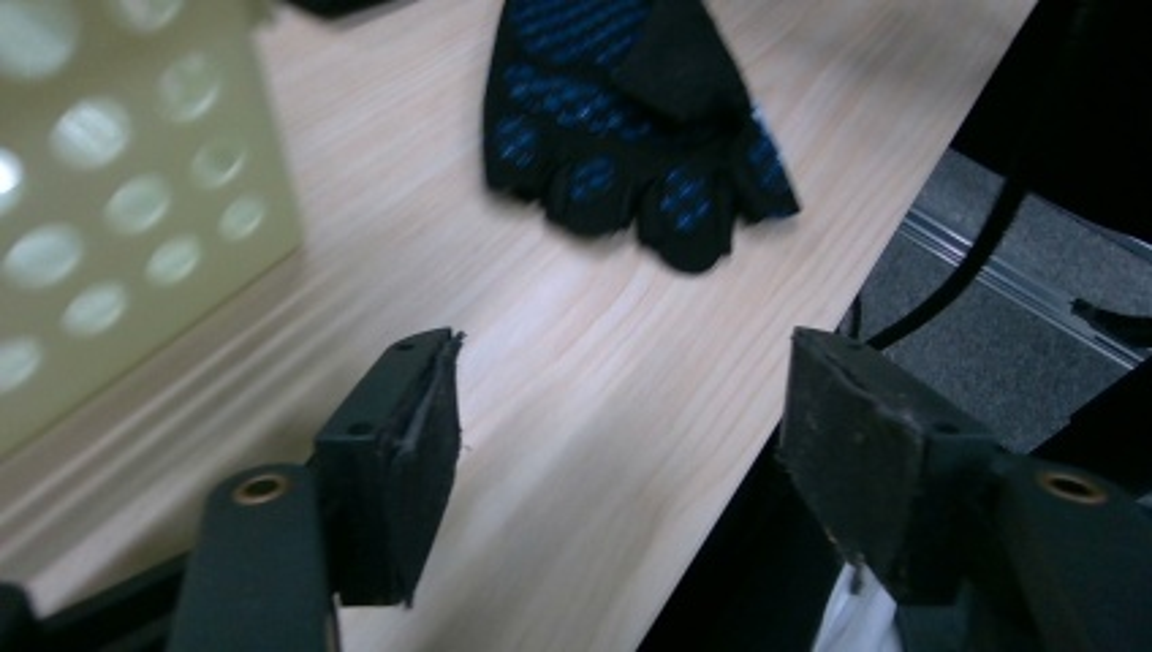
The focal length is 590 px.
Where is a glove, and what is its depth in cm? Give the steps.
Position in the image: (626, 131)
Edges: (484, 135), (770, 135)
Size in the image = 770 - 484 = 286 px
Physical size: about 8.3 cm
Distance from the camera = focal length * physical size / size in the image = 590 * 8.3 / 286 = 17.1 cm
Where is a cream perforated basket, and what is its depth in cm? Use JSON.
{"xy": [150, 218], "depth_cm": 10.0}
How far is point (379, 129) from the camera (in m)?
0.17
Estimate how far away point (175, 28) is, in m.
0.08
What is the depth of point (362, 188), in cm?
15.6
